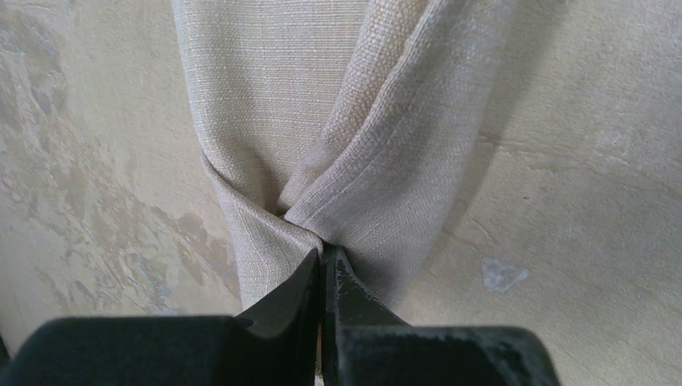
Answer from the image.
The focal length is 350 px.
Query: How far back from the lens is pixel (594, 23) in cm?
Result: Pixel (594, 23) sits about 9.7 cm away.
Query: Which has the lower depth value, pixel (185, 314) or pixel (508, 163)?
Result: I'd say pixel (508, 163).
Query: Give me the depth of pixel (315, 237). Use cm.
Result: Looks like 14.7 cm.
